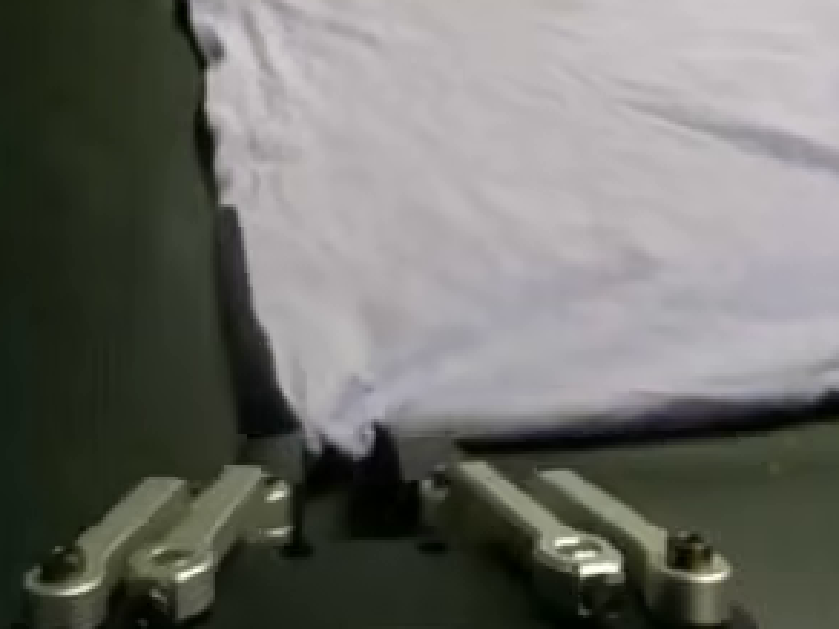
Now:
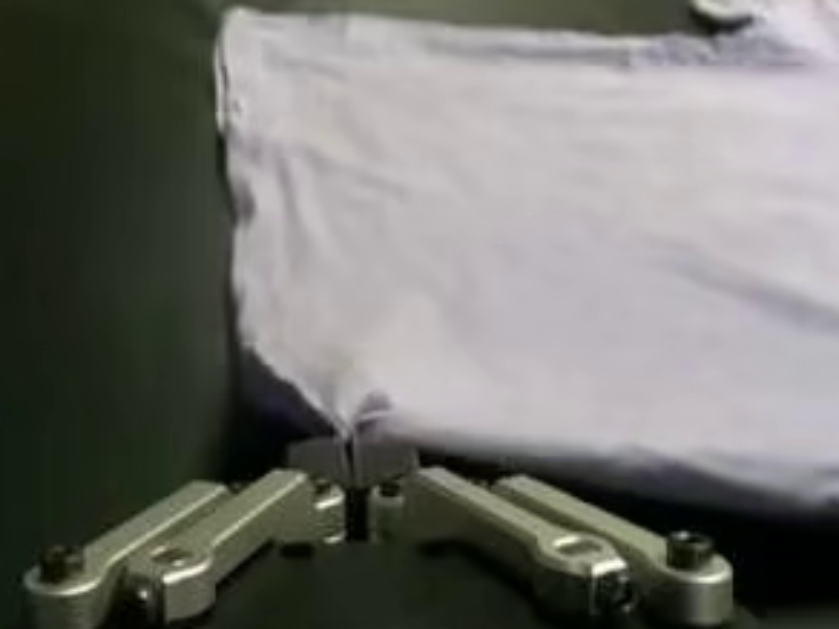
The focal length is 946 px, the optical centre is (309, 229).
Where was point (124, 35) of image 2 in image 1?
out of view
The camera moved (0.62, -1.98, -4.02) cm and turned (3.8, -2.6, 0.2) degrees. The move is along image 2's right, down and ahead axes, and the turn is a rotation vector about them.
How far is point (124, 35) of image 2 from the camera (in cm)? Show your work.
In image 1: out of view, so can't triangulate
Depth ≈ 55.1 cm
